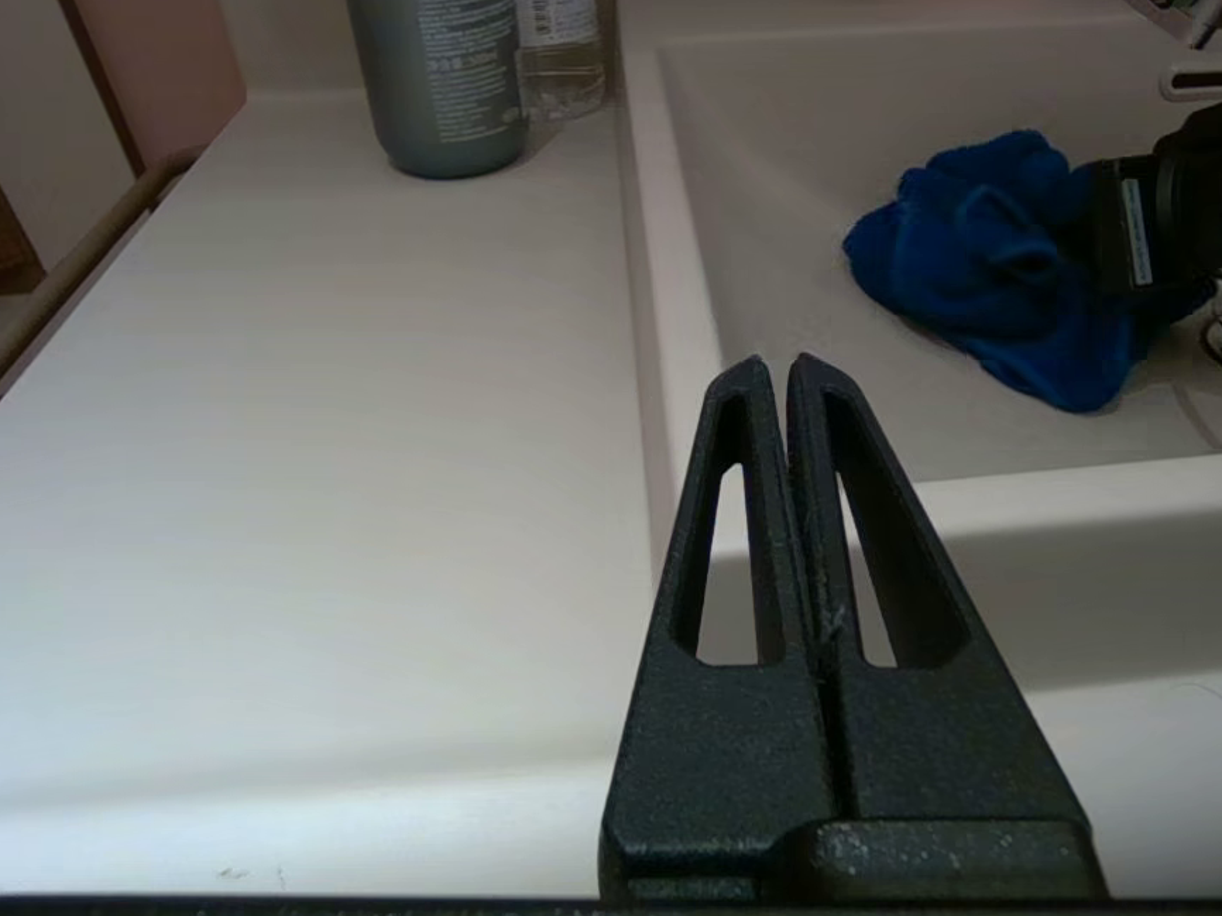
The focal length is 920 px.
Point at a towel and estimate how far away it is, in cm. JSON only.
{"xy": [992, 260], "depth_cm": 36.4}
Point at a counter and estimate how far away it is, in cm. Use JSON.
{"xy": [216, 473], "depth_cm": 28.1}
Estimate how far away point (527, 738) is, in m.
0.21
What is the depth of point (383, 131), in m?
0.42
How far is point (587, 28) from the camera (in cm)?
48.0
